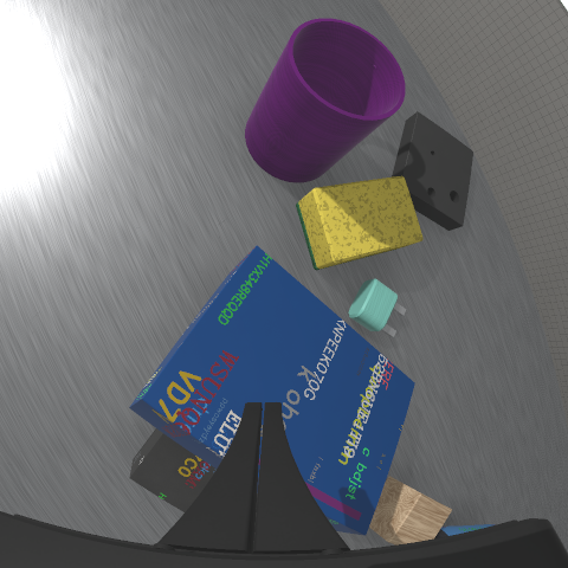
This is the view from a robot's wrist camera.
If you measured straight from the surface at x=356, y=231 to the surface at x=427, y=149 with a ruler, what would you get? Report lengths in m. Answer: 0.14 metres
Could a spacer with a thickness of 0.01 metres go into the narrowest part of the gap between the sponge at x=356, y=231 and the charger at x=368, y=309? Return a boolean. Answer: True
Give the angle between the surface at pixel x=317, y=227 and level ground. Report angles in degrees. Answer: 89°
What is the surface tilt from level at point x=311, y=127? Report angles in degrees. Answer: 90°
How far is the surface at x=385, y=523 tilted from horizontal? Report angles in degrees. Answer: 90°
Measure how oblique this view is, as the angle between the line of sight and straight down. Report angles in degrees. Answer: 19°
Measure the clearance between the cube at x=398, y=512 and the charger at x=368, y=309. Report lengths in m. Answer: 0.13 metres
